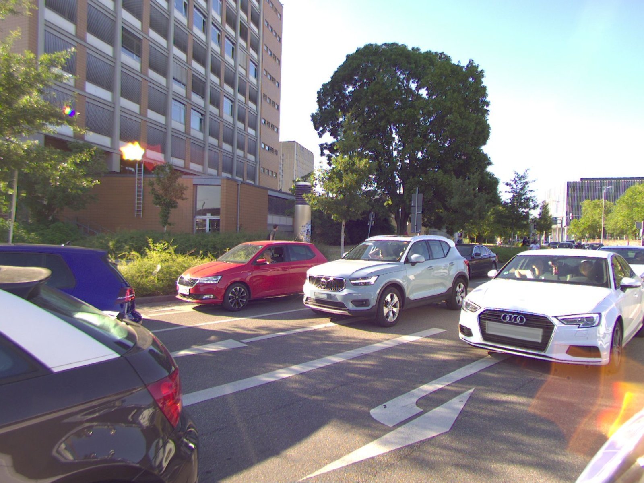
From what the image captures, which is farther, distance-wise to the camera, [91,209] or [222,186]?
[91,209]

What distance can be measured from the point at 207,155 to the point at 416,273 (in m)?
42.0

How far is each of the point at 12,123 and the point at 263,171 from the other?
54020 millimetres

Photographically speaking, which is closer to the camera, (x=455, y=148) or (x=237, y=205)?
(x=237, y=205)

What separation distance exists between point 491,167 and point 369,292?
117 feet

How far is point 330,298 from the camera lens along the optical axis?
7.16 metres

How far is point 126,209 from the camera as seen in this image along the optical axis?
2828 cm

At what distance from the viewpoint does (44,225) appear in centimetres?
2350

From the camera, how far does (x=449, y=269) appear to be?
8759 millimetres

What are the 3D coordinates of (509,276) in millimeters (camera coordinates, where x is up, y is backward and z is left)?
(-503, -6096, -2791)

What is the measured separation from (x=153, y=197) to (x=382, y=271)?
1744cm

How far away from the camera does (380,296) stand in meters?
6.92

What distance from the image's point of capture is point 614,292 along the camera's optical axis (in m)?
4.98

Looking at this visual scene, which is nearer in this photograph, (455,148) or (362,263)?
(362,263)

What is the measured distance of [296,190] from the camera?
22790 mm

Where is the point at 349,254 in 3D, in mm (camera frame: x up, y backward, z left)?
(-281, -8573, -575)

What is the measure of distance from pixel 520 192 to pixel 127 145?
1302 inches

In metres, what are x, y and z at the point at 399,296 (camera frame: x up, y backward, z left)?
(-0.97, -7.32, -1.40)

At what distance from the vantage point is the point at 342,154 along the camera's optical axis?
14.8 m

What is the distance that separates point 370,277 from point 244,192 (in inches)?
927

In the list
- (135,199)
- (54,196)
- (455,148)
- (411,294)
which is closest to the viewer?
(411,294)

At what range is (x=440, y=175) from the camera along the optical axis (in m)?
30.6

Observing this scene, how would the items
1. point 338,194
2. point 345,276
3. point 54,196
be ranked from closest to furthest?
1. point 345,276
2. point 338,194
3. point 54,196
